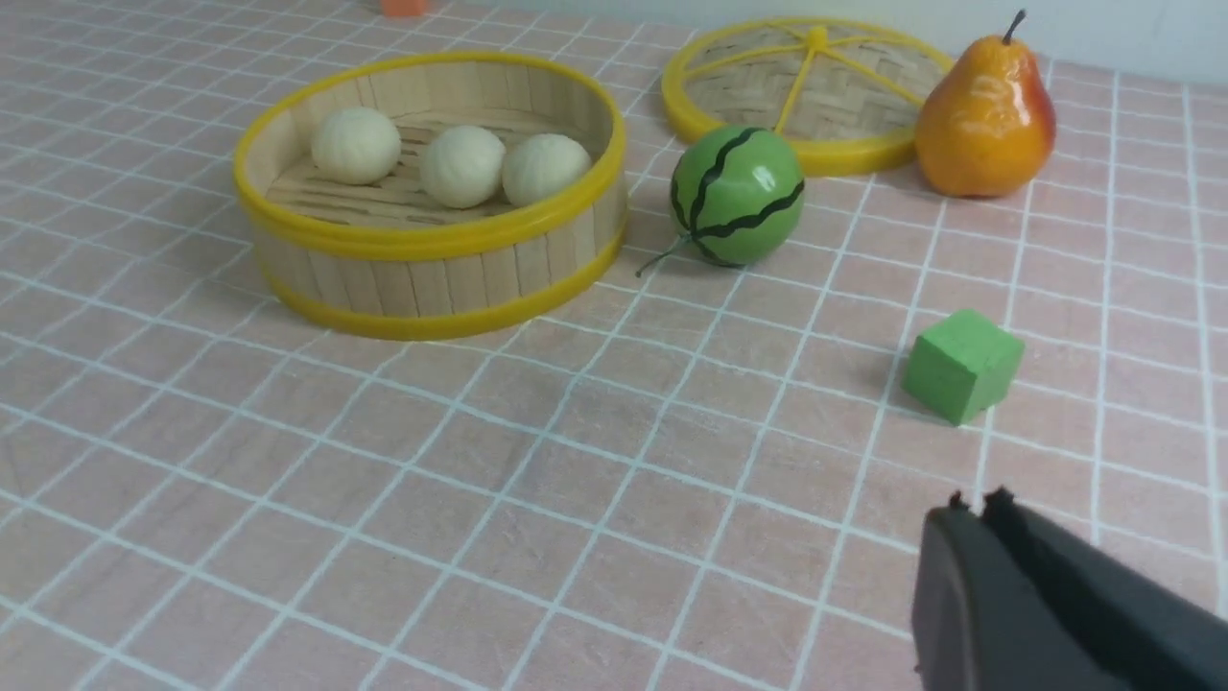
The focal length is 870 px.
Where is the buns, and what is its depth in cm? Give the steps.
Position in the image: (461, 165)
Edge pixels: (419, 166), (501, 166)
Apparent size = 501 − 419 = 82 px
Physical size ≈ 4.9 cm
Distance from the camera = focal length × physical size ÷ apparent size = 870 × 4.9 ÷ 82 = 52.0 cm
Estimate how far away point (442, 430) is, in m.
0.424
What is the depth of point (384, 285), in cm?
45.7
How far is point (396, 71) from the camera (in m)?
0.564
